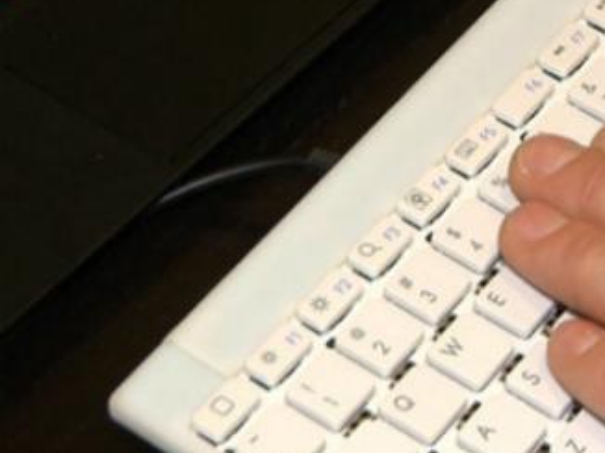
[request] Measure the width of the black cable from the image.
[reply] 0.004 metres.
